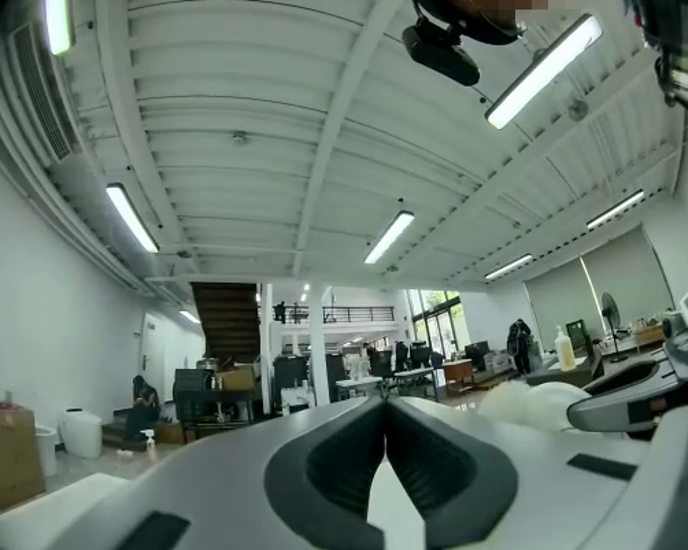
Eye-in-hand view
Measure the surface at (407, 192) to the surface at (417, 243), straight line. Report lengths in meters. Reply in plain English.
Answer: The direct distance between the surface at (407, 192) and the surface at (417, 243) works out to 1.24 metres.
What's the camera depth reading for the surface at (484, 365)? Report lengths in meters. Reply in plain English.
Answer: The surface at (484, 365) lies at roughly 4.59 metres from the camera.
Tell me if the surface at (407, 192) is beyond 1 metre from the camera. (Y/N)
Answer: Y
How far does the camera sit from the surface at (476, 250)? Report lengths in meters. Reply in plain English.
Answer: The range from the camera to the surface at (476, 250) is 3.58 metres.
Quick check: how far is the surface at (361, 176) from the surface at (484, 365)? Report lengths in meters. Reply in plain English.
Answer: The Euclidean distance from the surface at (361, 176) to the surface at (484, 365) measures 5.70 metres.
